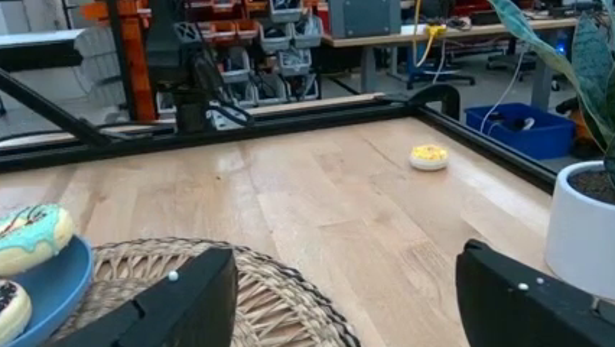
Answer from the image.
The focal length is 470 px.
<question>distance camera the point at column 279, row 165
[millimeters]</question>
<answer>634 millimeters</answer>
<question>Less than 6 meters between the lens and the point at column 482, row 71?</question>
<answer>Yes</answer>
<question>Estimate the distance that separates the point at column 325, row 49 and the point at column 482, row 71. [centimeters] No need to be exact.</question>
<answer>174 centimeters</answer>
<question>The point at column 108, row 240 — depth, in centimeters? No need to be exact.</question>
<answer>47 centimeters</answer>
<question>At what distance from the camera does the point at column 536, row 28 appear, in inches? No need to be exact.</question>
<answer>96 inches</answer>
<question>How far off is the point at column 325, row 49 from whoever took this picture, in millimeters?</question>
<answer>2665 millimeters</answer>
